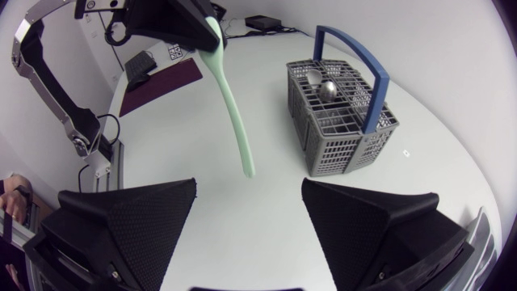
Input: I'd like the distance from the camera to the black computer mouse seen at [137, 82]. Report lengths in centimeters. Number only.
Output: 65.6
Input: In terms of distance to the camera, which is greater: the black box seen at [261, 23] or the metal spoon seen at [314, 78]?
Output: black box
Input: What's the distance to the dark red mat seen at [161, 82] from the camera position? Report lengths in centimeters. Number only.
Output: 64.8
